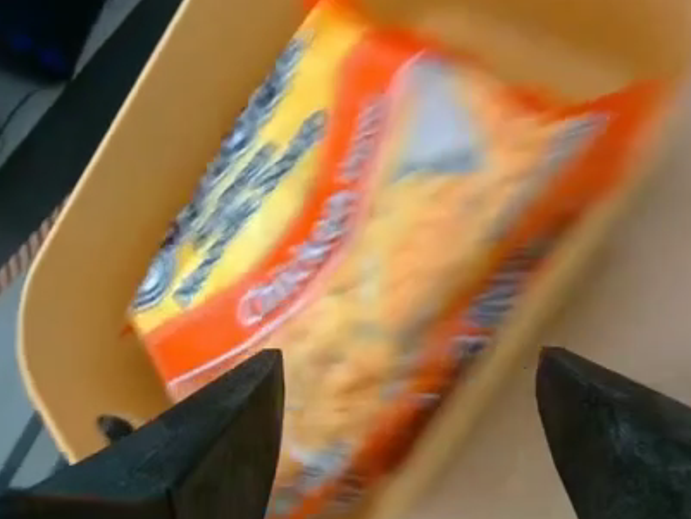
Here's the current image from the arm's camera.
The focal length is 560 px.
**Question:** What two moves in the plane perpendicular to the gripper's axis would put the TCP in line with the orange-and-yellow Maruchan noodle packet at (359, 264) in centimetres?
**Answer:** left: 1.1cm / up: 1.5cm

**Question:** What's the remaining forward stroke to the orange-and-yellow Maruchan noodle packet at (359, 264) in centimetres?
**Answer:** 2.9cm

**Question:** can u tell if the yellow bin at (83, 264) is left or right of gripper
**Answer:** left

